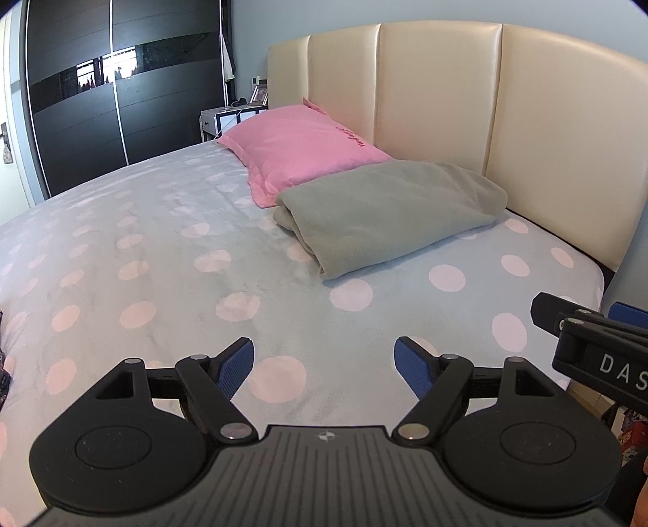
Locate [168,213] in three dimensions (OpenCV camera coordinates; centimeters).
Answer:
(-42.4, -15.5, 72.1)

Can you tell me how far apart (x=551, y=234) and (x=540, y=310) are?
2.241ft

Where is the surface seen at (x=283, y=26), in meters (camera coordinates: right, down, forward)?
(-0.248, -1.399, 1.303)

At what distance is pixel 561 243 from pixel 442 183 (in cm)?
34.9

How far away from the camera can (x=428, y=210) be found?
57.1cm

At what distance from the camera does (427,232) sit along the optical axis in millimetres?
549

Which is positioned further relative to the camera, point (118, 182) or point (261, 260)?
point (118, 182)

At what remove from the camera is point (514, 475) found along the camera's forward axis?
1.59 inches

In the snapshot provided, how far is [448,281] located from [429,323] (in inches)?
4.31

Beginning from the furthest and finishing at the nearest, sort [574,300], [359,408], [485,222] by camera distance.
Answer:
[485,222] → [574,300] → [359,408]

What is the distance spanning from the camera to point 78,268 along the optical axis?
0.526 m

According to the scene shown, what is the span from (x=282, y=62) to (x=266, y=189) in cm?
101.4

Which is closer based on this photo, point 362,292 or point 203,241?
point 362,292

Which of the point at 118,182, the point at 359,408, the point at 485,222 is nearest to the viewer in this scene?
the point at 359,408

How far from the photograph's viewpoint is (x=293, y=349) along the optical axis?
0.379 meters

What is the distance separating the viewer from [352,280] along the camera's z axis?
48.9cm

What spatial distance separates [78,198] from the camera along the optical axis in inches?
36.06

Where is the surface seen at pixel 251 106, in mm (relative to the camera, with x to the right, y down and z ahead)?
(-463, -1010, 1619)

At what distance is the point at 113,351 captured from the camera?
357 millimetres

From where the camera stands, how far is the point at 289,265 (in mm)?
526

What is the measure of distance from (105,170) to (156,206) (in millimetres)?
1678

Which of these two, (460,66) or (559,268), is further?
(460,66)
